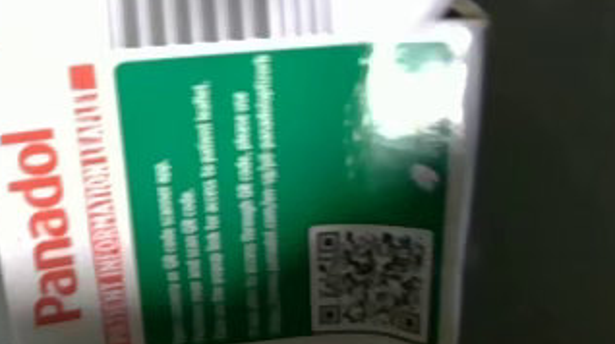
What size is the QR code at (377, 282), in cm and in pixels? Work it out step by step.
Actual span ≈ 1.3 cm
Edge pixels: (312, 280), (430, 284)
Apparent span = √((430 - 312)² + (284 - 280)²) = 118 px
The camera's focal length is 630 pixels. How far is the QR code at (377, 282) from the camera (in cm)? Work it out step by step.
Distance from the camera = focal length · actual span / apparent span = 630 · 1.3 / 118 = 6.9 cm
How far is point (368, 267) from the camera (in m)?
0.07
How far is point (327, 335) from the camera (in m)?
0.07
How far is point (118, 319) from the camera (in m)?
0.07
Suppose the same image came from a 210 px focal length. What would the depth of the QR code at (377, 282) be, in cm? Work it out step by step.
Distance from the camera = focal length · actual span / apparent span = 210 · 1.3 / 118 = 2.3 cm
